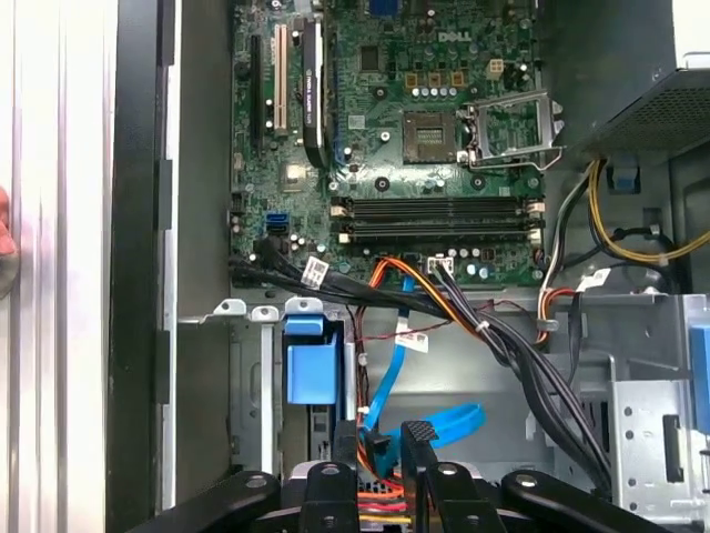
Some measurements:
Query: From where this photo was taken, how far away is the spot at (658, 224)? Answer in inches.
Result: around 13.6 in
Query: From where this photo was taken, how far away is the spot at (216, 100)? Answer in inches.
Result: around 11.9 in
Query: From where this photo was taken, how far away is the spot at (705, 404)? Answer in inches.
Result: around 7.2 in
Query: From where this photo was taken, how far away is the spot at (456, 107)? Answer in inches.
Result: around 13.8 in
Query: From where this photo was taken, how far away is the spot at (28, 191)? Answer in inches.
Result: around 14.8 in
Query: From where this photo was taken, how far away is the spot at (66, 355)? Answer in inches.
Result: around 14.3 in
